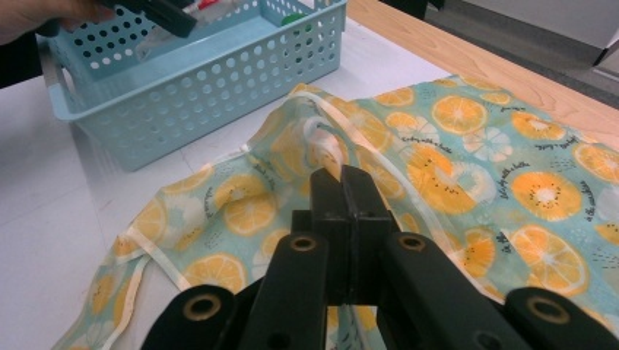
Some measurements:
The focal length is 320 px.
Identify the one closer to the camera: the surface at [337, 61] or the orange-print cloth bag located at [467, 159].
orange-print cloth bag located at [467, 159]
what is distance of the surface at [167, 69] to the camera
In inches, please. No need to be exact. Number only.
17
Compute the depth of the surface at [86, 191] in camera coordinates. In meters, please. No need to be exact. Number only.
0.31
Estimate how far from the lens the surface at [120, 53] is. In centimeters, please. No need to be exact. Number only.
41
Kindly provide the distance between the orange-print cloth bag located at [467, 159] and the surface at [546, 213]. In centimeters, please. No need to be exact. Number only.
7
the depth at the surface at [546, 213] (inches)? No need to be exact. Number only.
10
